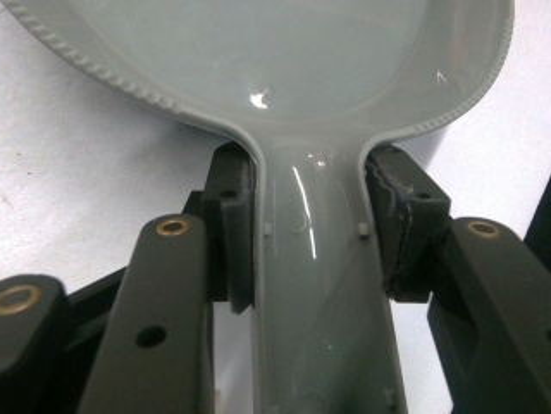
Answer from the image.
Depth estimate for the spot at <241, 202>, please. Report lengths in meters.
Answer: approx. 0.082 m
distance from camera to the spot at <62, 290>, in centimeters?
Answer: approx. 6.3 cm
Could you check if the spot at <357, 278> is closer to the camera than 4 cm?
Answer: no
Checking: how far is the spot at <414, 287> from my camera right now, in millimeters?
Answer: approx. 87 mm
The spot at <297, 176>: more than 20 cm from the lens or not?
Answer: no
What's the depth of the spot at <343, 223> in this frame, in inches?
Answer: approx. 3.6 in
